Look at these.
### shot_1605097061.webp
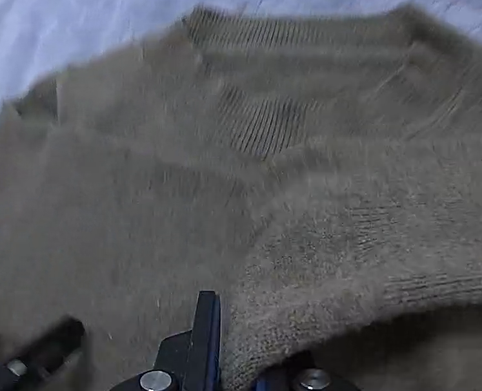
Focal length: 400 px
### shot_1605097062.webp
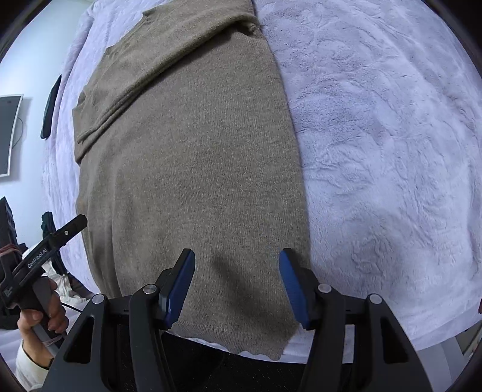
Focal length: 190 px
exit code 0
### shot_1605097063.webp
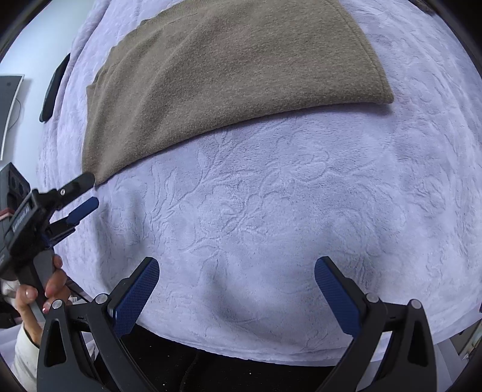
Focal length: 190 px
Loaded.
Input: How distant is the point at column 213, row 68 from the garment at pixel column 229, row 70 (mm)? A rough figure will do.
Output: 16 millimetres
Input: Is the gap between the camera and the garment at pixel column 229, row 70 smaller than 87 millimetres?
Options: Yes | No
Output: No
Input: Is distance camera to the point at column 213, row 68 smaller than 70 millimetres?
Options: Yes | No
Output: No
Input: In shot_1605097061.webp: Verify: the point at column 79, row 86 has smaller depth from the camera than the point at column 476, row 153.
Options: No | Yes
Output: No
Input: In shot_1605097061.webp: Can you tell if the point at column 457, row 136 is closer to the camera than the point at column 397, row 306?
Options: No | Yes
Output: No
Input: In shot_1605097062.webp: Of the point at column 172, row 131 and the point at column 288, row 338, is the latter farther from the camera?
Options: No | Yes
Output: No
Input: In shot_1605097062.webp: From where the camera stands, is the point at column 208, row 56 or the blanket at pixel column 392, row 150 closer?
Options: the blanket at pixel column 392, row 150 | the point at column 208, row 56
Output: the blanket at pixel column 392, row 150
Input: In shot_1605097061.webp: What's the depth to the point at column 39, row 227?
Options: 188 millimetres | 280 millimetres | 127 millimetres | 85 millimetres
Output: 188 millimetres
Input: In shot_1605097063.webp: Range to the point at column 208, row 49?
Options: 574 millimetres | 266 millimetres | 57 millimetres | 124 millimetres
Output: 124 millimetres
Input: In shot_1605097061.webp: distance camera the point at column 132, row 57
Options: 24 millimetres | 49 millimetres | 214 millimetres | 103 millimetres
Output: 214 millimetres
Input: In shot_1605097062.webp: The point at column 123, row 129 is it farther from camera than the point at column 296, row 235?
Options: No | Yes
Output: Yes
